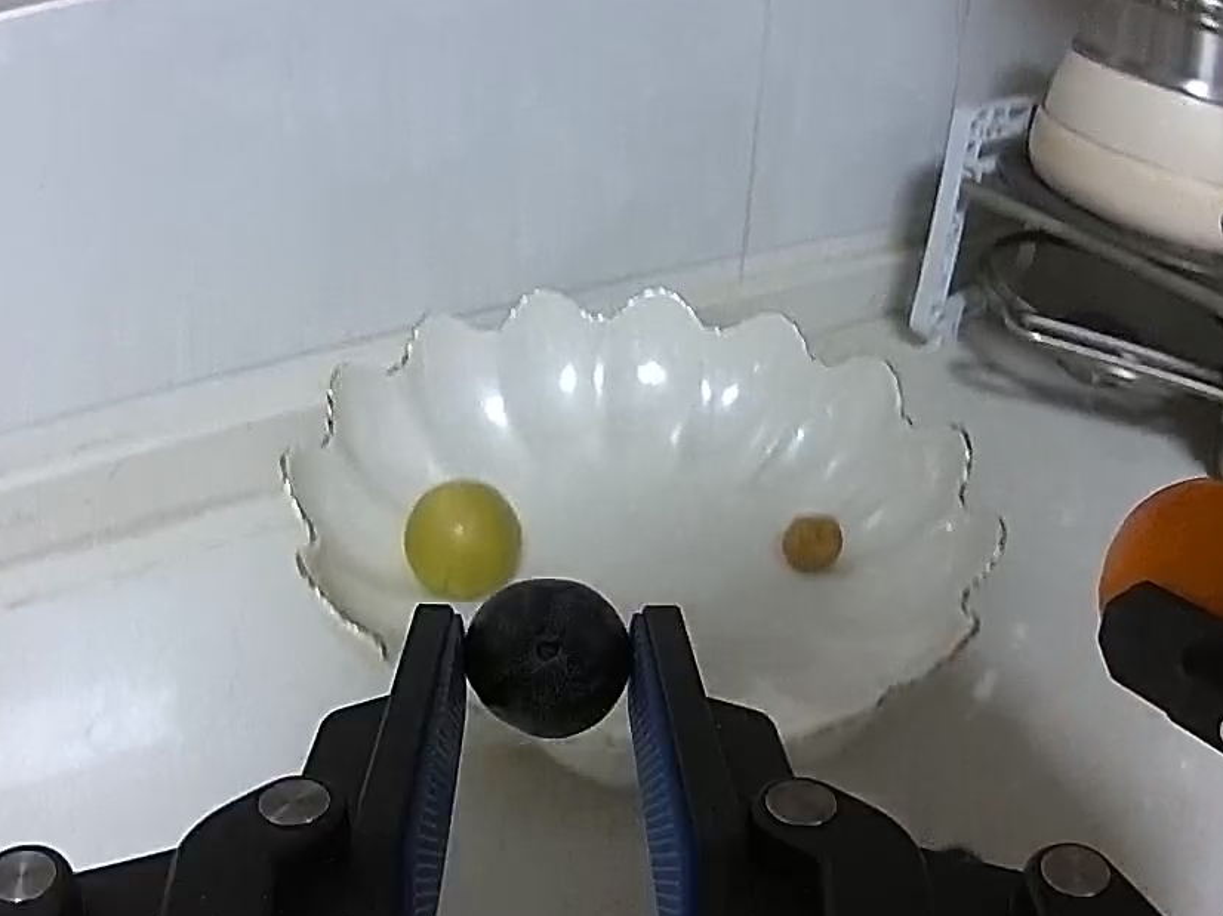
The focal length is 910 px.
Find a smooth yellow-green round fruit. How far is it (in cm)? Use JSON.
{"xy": [461, 527], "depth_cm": 35.5}
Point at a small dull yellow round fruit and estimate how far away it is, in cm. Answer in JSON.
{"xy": [815, 540], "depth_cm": 37.9}
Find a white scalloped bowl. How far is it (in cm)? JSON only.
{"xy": [649, 446], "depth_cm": 45.9}
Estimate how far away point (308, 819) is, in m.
0.07
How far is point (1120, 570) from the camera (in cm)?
14.1
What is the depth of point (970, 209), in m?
0.53
